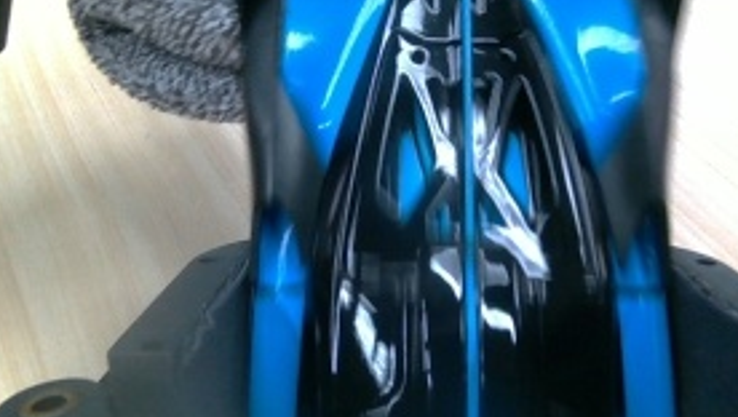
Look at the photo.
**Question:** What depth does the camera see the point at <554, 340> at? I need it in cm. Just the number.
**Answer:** 7.6

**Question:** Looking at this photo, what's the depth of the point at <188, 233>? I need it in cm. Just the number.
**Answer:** 22.2

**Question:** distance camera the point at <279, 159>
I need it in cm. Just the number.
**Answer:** 8.5

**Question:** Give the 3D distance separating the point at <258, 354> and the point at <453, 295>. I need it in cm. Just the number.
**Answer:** 2.7

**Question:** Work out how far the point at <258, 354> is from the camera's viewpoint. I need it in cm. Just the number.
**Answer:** 7.8

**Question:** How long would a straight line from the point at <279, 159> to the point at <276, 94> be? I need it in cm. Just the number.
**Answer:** 1.0

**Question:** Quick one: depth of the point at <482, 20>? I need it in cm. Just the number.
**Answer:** 8.9

